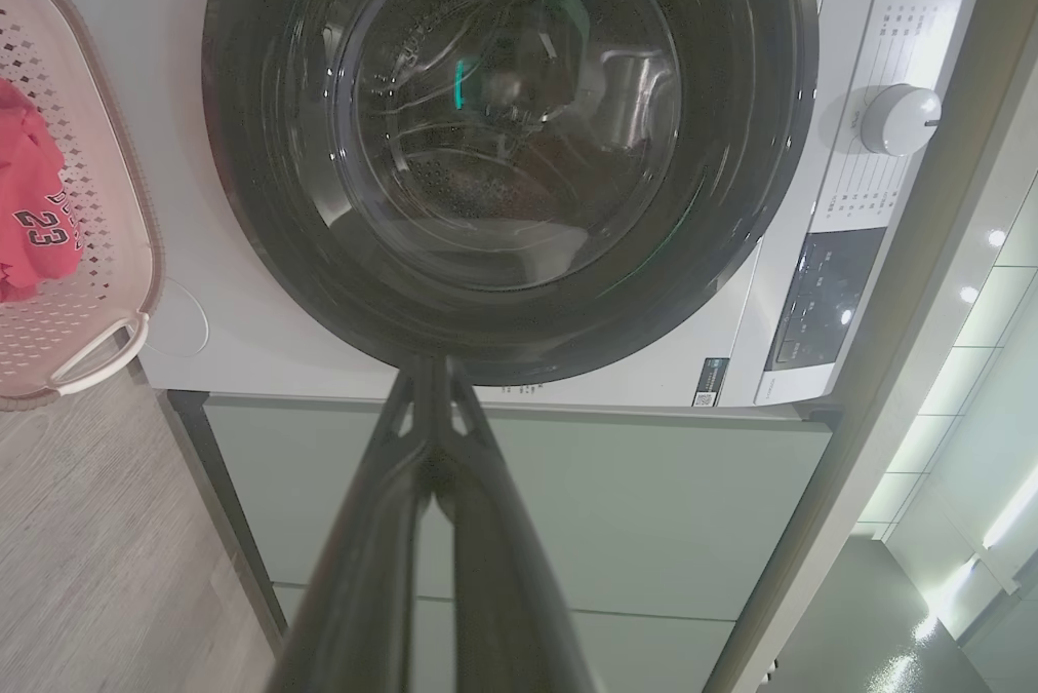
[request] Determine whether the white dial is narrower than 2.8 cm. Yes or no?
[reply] no
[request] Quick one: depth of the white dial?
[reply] 40.1 cm
